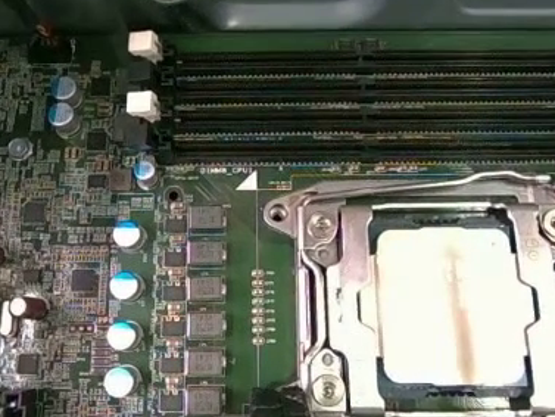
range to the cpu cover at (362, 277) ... 168mm
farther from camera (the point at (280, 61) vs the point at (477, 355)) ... the point at (280, 61)
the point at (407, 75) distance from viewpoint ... 189mm
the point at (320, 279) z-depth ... 169mm
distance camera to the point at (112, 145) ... 182mm
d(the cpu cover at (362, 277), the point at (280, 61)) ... 74mm
